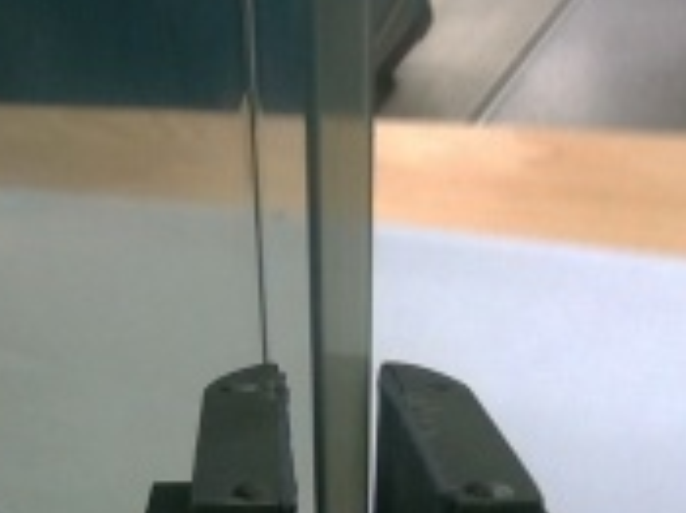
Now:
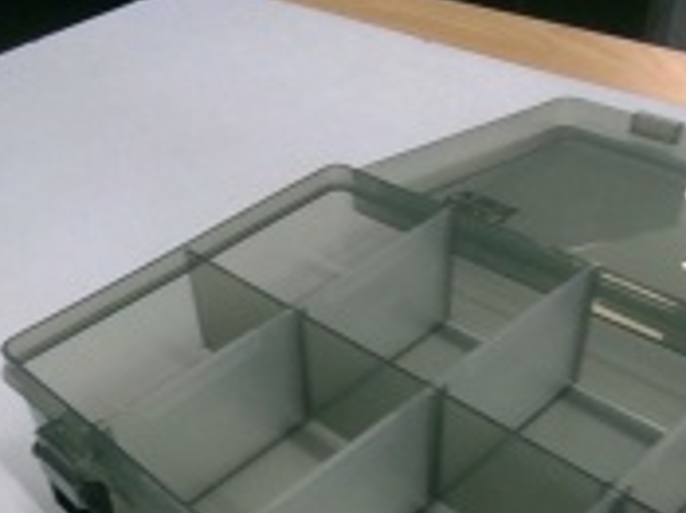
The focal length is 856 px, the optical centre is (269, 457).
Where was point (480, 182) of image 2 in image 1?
out of view
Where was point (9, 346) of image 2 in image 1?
out of view
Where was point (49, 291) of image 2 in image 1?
out of view
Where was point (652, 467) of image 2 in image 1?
out of view
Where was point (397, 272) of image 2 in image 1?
out of view
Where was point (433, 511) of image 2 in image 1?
out of view
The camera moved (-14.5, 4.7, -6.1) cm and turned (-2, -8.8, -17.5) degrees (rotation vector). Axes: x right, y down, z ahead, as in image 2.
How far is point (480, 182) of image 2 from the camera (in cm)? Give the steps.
In image 1: out of view, so can't triangulate
Depth: about 31.8 cm
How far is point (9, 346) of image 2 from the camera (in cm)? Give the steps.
In image 1: out of view, so can't triangulate
Depth: about 22.7 cm
